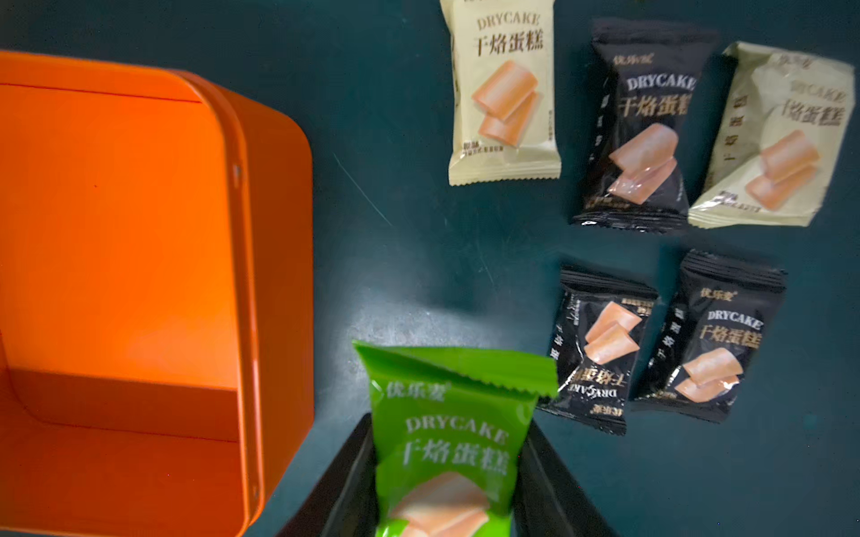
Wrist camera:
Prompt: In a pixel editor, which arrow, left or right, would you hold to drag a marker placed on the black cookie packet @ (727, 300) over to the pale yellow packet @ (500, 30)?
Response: Left

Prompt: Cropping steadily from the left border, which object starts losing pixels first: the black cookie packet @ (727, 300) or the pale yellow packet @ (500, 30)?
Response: The pale yellow packet

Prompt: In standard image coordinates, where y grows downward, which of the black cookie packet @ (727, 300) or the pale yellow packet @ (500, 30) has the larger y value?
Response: The black cookie packet

